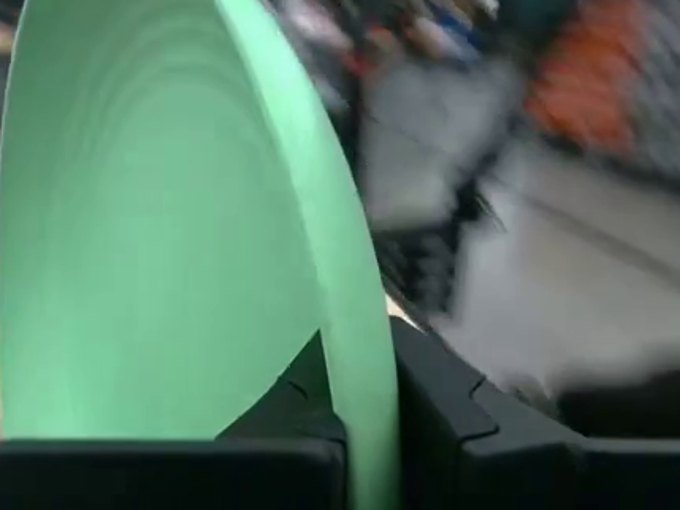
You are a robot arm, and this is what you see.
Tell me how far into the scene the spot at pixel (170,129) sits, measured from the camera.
Estimated at 15.7 cm.

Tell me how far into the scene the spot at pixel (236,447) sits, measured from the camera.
Estimated at 3.5 cm.

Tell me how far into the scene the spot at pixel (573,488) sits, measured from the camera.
Estimated at 3.9 cm.

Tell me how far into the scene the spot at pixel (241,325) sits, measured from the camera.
Estimated at 14.7 cm.

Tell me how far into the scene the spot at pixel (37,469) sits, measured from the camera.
Estimated at 3.4 cm.

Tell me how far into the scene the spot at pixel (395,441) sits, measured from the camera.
Estimated at 7.2 cm.

